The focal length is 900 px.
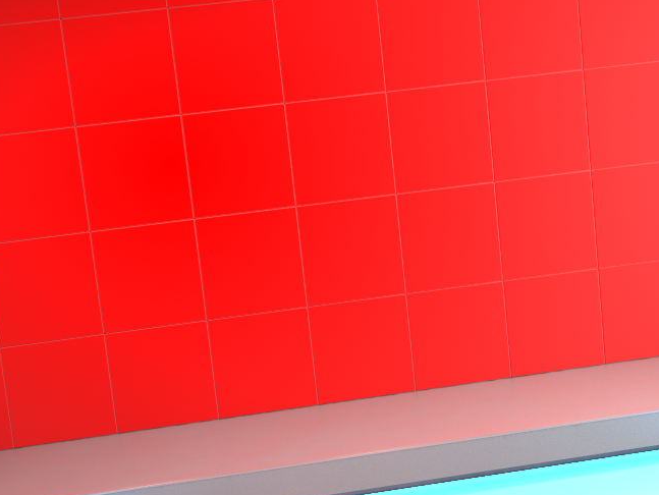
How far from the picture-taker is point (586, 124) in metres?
4.62

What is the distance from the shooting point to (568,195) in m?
4.63

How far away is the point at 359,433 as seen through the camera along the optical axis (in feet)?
13.2

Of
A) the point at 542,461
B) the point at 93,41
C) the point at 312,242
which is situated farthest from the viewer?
the point at 312,242

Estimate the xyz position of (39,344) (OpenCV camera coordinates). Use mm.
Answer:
(-1393, 467, 4245)

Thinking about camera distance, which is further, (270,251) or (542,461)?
(270,251)

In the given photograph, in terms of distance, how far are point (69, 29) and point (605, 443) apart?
3.02 meters

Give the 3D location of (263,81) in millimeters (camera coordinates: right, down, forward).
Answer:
(-318, -792, 4319)

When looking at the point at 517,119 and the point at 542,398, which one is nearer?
the point at 542,398

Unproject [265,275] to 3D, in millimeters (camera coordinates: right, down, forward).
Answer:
(-315, 137, 4405)

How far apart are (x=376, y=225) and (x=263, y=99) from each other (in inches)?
32.6

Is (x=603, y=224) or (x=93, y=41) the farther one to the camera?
(x=603, y=224)

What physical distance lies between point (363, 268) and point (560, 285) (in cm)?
102

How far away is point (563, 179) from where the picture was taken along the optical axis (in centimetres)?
462

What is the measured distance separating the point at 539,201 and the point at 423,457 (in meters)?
1.53

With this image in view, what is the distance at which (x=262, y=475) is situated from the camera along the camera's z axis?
145 inches

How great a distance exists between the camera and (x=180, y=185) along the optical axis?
429 centimetres

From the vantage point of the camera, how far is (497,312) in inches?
182

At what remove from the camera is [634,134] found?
184 inches

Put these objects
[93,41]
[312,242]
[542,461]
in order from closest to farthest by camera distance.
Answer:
[542,461] < [93,41] < [312,242]

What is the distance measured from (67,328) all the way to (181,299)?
56cm

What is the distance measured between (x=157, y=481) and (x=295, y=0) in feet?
7.54

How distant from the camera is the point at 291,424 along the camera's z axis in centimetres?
424
